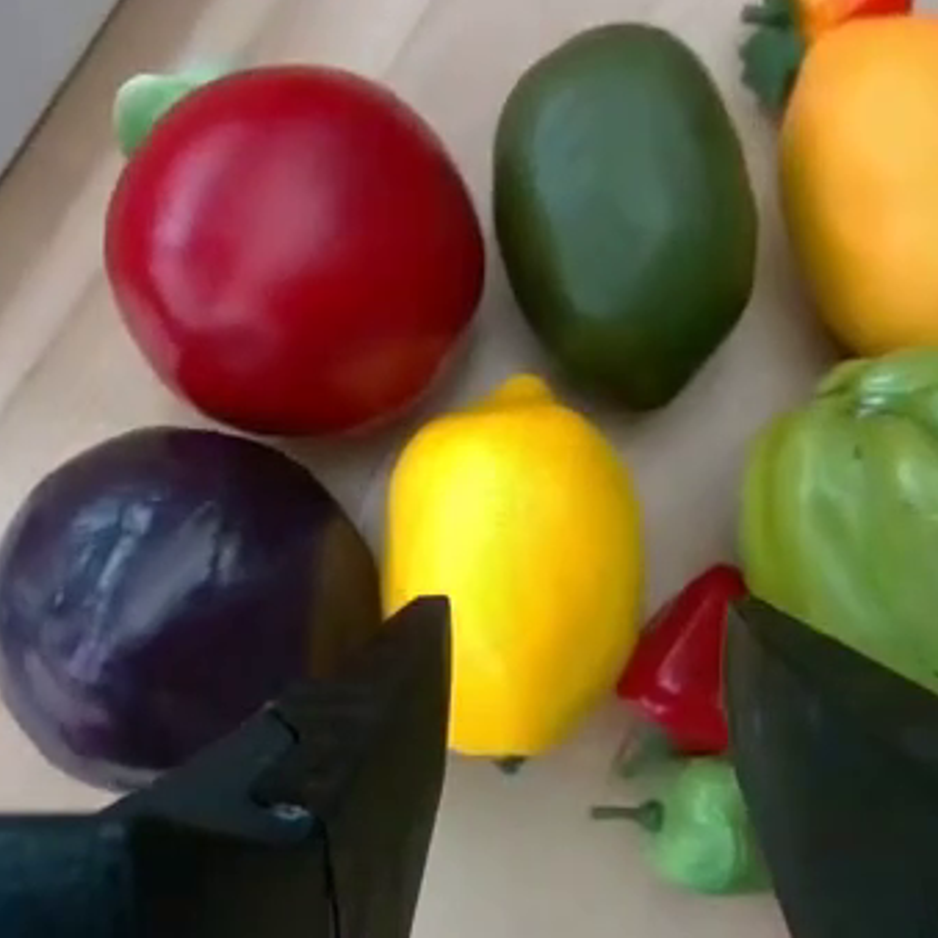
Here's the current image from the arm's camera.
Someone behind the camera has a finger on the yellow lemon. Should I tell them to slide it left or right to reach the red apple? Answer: left
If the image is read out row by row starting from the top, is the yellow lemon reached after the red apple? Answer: yes
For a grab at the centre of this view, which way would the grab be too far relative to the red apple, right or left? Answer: right
